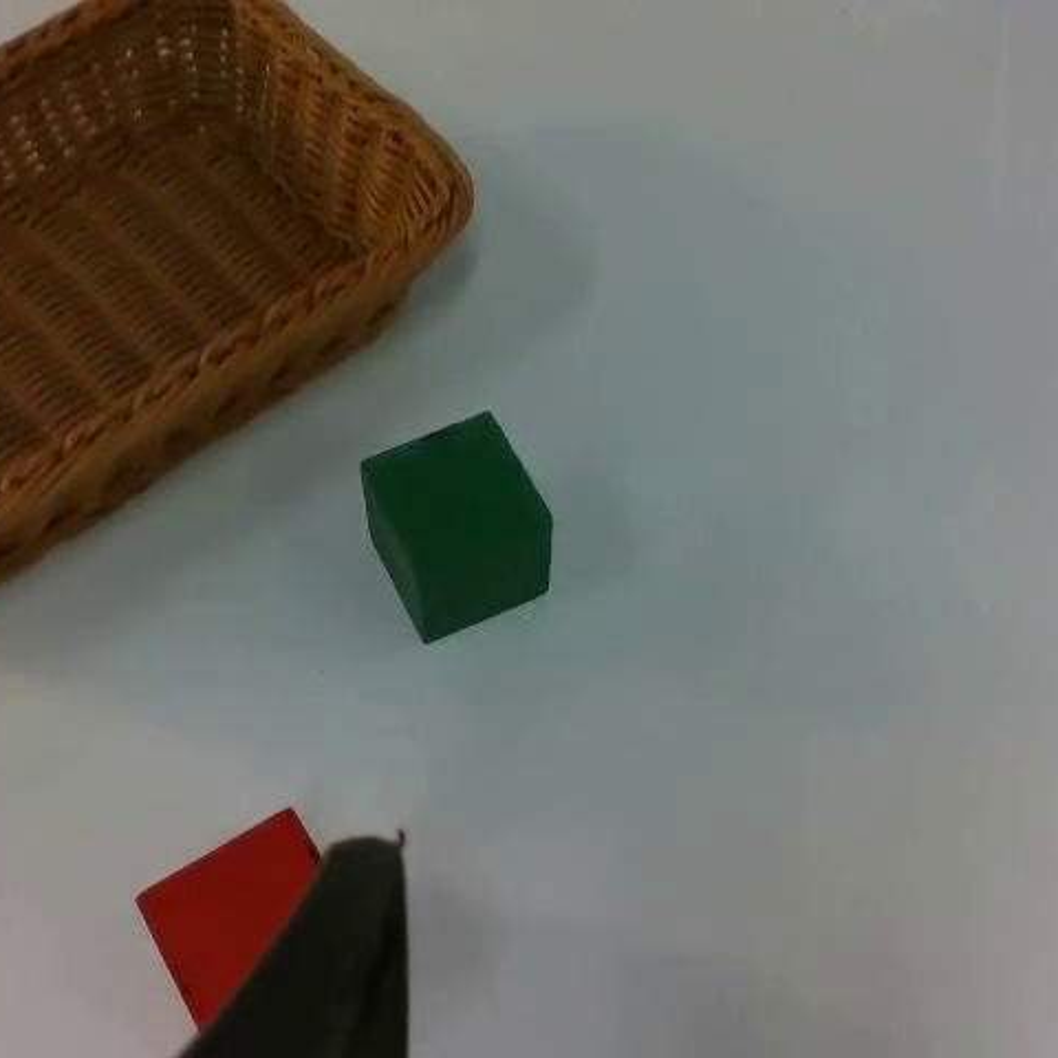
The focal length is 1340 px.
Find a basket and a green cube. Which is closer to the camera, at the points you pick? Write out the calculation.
Basket: at (71, 287), depth ≈ 53.3 cm
Green cube: at (459, 525), depth ≈ 42.5 cm
Compare the depths: 42.5 < 53.3
Closer: green cube
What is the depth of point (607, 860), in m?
0.418
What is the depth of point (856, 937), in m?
0.404
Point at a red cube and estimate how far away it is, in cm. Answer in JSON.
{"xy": [228, 909], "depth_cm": 36.7}
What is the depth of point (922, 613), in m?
0.460
